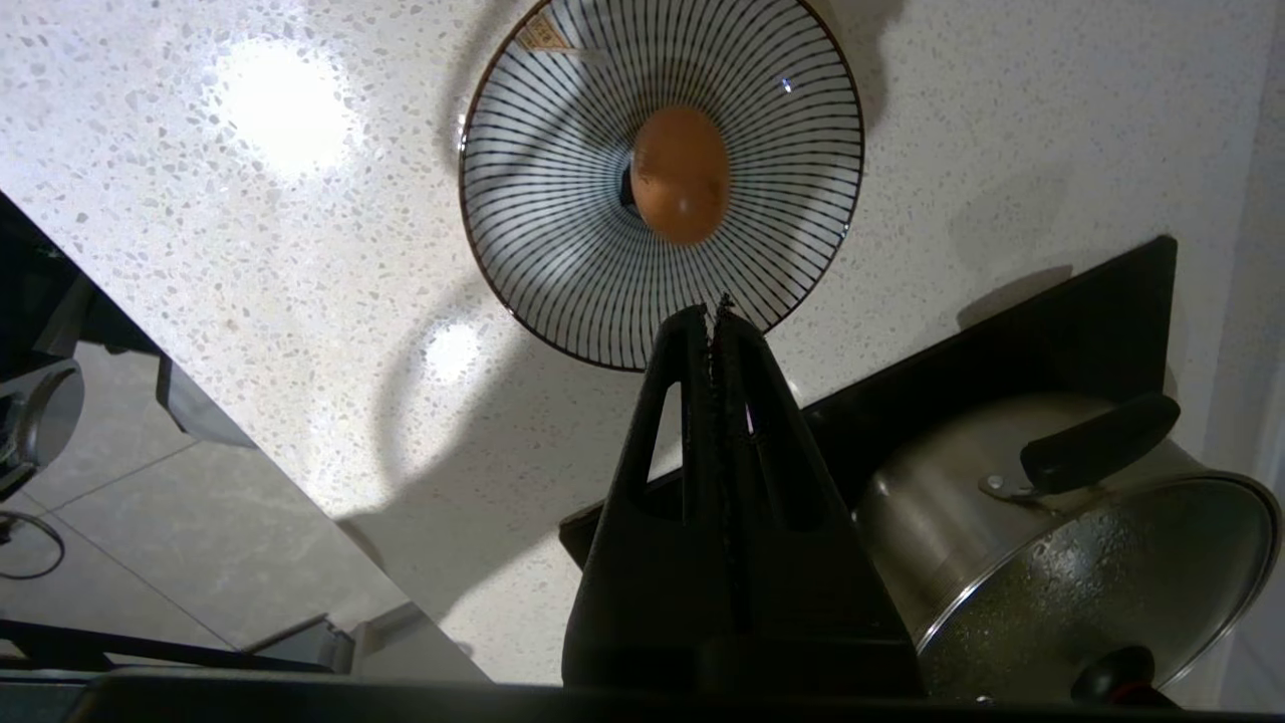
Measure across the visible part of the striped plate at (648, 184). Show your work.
True size ≈ 18.7 cm
Edges: (460, 184), (858, 184)
Apparent size = 858 − 460 = 398 px
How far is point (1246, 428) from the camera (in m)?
0.498
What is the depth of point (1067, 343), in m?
0.419
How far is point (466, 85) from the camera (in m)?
0.274
